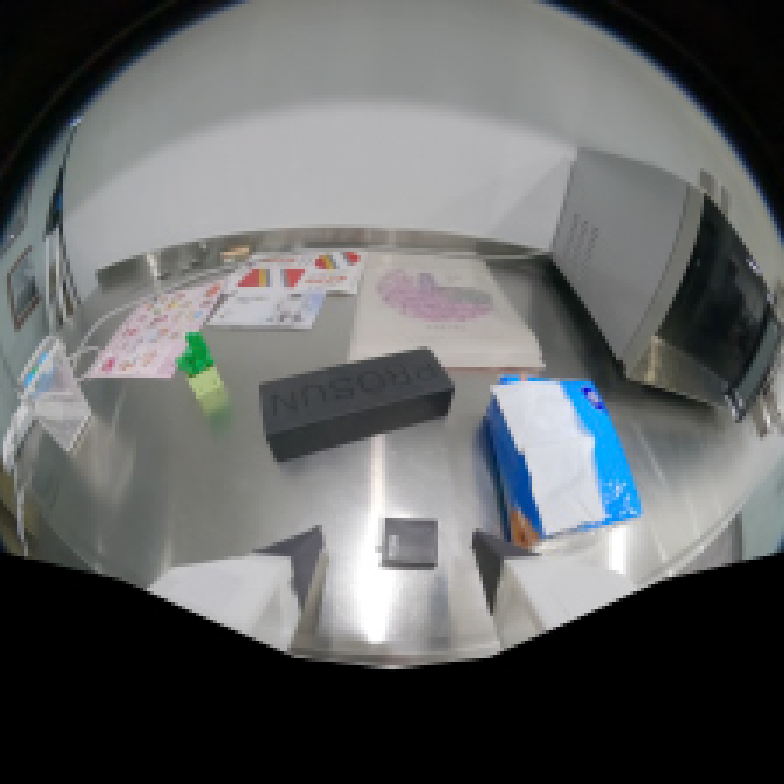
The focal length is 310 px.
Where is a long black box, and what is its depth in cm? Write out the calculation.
Pixel: (355, 400)
Edge pixels: (262, 425), (449, 378)
Size in pixels = sqrt((449 - 262)^2 + (425 - 378)^2) = 193 px
Physical size ≈ 15.4 cm
Depth = focal length * physical size / size in pixels = 310 * 15.4 / 193 = 24.7 cm
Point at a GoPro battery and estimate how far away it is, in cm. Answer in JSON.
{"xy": [411, 540], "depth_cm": 18.5}
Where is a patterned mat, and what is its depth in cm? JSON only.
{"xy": [439, 299], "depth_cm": 39.7}
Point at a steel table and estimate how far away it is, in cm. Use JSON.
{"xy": [264, 509], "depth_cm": 20.3}
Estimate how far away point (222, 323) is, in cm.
34.7
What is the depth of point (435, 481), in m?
0.231
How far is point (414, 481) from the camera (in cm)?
23.1
